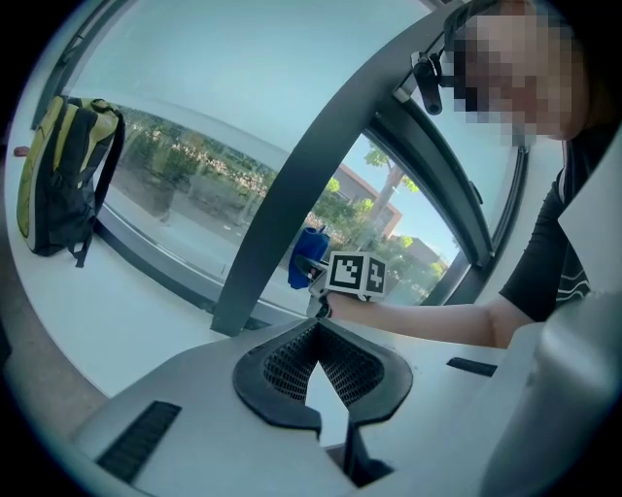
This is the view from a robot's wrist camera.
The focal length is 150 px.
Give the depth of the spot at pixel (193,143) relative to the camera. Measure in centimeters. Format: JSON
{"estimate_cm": 26.2}

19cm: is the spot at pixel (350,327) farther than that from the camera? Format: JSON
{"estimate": false}

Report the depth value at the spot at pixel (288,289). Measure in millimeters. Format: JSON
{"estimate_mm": 453}

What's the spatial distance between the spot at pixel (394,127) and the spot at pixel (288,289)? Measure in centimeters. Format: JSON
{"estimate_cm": 52.9}

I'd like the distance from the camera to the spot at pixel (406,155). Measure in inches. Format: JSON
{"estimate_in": 12.5}

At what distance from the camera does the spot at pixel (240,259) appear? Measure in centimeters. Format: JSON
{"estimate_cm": 25.1}

